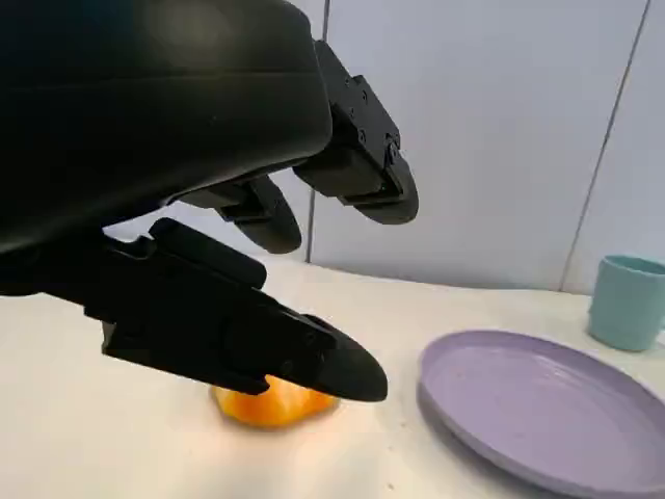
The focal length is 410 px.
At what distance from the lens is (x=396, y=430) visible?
1.054 ft

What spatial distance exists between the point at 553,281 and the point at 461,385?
0.358 metres

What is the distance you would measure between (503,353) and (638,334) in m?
0.183

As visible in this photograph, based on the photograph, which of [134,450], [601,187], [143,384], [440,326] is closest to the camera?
[134,450]

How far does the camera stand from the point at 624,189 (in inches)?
22.21

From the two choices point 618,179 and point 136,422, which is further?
point 618,179

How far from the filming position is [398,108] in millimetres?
549

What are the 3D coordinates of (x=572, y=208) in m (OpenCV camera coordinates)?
(0.337, -0.062, 0.585)

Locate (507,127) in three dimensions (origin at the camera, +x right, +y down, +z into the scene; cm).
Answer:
(22.6, -16.6, 54.4)

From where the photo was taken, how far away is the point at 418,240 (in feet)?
2.066

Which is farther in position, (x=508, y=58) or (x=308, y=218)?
(x=308, y=218)

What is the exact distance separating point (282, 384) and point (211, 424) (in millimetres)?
64

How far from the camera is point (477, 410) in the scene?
0.341 metres

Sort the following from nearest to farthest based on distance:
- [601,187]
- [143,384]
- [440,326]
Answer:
[143,384]
[440,326]
[601,187]

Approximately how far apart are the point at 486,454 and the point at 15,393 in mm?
360

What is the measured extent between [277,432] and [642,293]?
1.374 ft

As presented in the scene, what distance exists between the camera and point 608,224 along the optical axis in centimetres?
59.0

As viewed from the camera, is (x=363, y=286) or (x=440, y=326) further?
(x=363, y=286)

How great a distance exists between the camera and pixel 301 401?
306 millimetres

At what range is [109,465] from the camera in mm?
264

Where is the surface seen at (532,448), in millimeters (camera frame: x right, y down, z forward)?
(148, 151, 308)

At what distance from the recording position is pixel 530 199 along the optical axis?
1.917ft

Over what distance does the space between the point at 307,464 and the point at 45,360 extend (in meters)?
0.259
